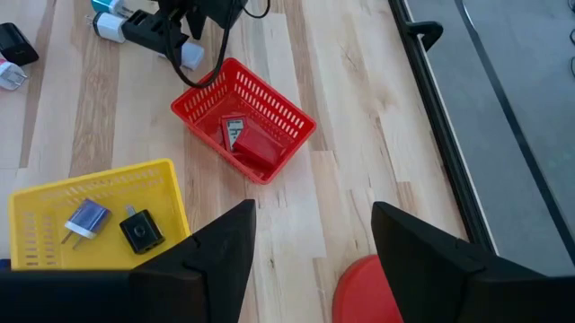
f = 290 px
### Does a push to the right in the image carry the black block located at (142,230) away from or toward the red block located at (258,148)?
toward

### Setting something down next to the black block located at (142,230) but not between the red block located at (258,148) and the black block located at (142,230), which side of the black block located at (142,230) should it go, right or left?
left

### Compared with the black block located at (142,230), does the red block located at (258,148) have more room between it and the photo's bottom edge?
yes

